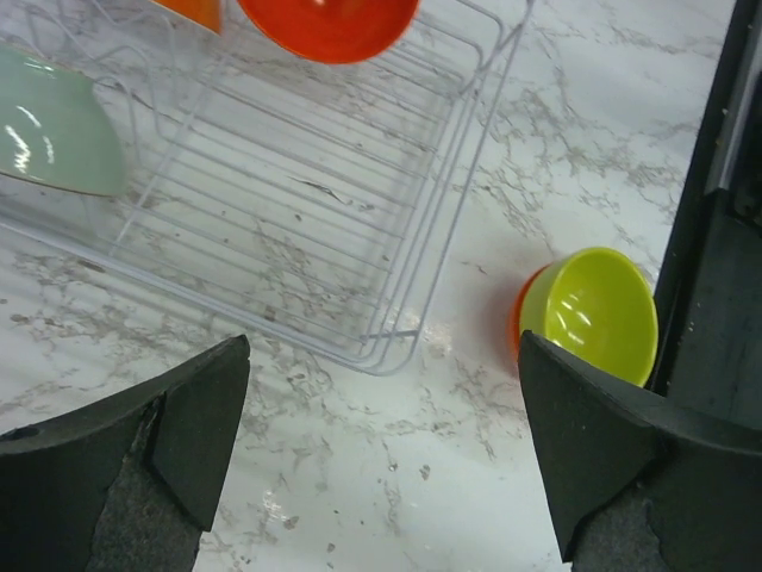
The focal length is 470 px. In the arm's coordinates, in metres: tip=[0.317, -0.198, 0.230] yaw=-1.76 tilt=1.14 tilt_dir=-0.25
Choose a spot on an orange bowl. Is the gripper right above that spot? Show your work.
Orange bowl: at (324, 30)
Going straight down, the gripper lands at: (348, 384)
Error right in the picture ~ -0.024 m
Error up in the picture ~ 0.212 m
Picture right, in the arm's axes = (cos(yaw), sin(yaw)) = (cos(-1.76), sin(-1.76)) = (-0.188, -0.982)
Picture up, in the arm's axes = (-sin(yaw), cos(yaw)) = (0.982, -0.188)
Move = error right * picture right + error up * picture up = -0.024 * (-0.188, -0.982) + 0.212 * (0.982, -0.188) = (0.213, -0.016) m
Target = tip + move = (0.317, -0.198) + (0.213, -0.016) = (0.530, -0.214) m
Length of the move = sqrt(0.213**2 + (-0.016)**2) = 0.214 m
Lined up (within 0.02 m)? 0.214 >= 0.02, so no
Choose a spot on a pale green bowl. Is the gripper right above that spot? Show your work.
Pale green bowl: at (60, 142)
Going straight down, the gripper lands at: (348, 384)
Error right in the picture ~ -0.168 m
Error up in the picture ~ 0.125 m
Picture right, in the arm's axes = (cos(yaw), sin(yaw)) = (cos(-1.76), sin(-1.76)) = (-0.188, -0.982)
Picture up, in the arm's axes = (-sin(yaw), cos(yaw)) = (0.982, -0.188)
Move = error right * picture right + error up * picture up = -0.168 * (-0.188, -0.982) + 0.125 * (0.982, -0.188) = (0.154, 0.141) m
Target = tip + move = (0.317, -0.198) + (0.154, 0.141) = (0.471, -0.057) m
Length of the move = sqrt(0.154**2 + 0.141**2) = 0.209 m
Lined up (within 0.02 m)? 0.209 >= 0.02, so no
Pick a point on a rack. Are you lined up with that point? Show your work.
Rack: at (292, 205)
Going straight down, the gripper lands at: (348, 384)
Error right in the picture ~ -0.049 m
Error up in the picture ~ 0.143 m
Picture right, in the arm's axes = (cos(yaw), sin(yaw)) = (cos(-1.76), sin(-1.76)) = (-0.188, -0.982)
Picture up, in the arm's axes = (-sin(yaw), cos(yaw)) = (0.982, -0.188)
Move = error right * picture right + error up * picture up = -0.049 * (-0.188, -0.982) + 0.143 * (0.982, -0.188) = (0.150, 0.021) m
Target = tip + move = (0.317, -0.198) + (0.150, 0.021) = (0.467, -0.177) m
Length of the move = sqrt(0.150**2 + 0.021**2) = 0.151 m
Lined up (within 0.02 m)? 0.151 >= 0.02, so no
